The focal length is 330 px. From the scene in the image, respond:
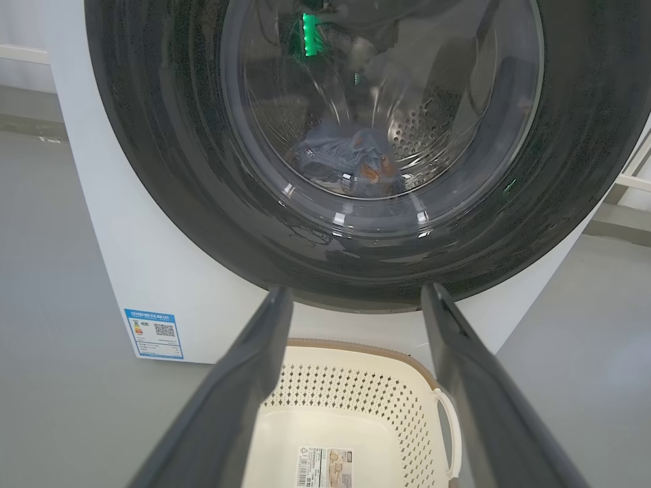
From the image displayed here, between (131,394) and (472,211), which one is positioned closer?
(472,211)

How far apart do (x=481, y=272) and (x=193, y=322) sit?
1.218ft

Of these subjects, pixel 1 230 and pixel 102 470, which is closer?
pixel 102 470

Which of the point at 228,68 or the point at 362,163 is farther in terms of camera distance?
the point at 362,163

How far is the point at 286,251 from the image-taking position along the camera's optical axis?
0.355 m

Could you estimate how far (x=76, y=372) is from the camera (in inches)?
19.90

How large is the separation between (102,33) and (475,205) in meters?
0.344

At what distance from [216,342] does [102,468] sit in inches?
7.34

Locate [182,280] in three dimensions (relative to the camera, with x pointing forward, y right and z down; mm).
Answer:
(415, -170, 44)

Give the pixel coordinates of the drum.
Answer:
(422, 128)

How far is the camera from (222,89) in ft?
0.940

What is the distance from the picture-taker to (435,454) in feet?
1.258

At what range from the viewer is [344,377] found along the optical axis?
47.9 cm

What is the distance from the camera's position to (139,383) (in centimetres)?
50.4

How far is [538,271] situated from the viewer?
0.401 m

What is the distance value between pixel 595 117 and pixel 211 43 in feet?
1.052

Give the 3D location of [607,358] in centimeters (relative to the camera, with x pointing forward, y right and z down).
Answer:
(63.9, 60.5, 24.9)

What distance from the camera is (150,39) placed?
0.247m
